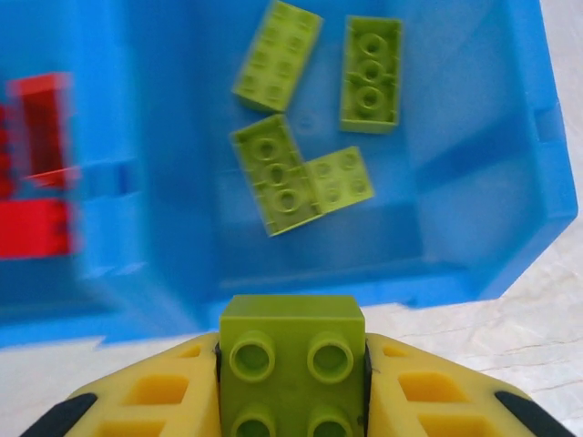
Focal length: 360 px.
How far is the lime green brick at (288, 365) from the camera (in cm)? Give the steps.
True size ≈ 3.0 cm
Endpoints: (220, 365), (363, 365)
Size in the image = 363 − 220 = 143 px
Distance = focal length × true size / size in the image = 360 × 3.0 / 143 = 7.6 cm
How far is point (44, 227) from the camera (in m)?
0.195
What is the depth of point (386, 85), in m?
0.211
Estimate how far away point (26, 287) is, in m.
0.228
